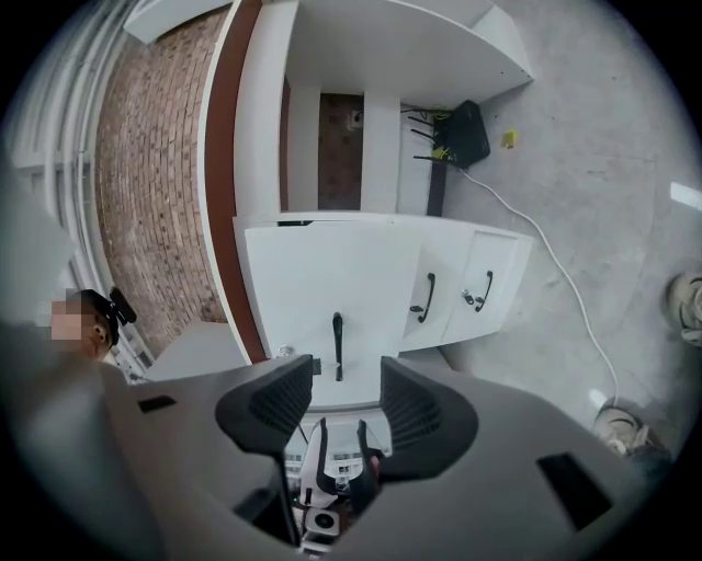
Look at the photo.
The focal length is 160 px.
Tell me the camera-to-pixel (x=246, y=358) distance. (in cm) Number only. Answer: 27.6
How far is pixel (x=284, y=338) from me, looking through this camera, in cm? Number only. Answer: 18.6
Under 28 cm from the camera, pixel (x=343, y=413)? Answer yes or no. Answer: no
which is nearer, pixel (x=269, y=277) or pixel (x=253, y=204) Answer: pixel (x=269, y=277)
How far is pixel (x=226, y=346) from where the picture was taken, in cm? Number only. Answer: 69.4
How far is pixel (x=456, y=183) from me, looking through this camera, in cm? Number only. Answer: 63.6
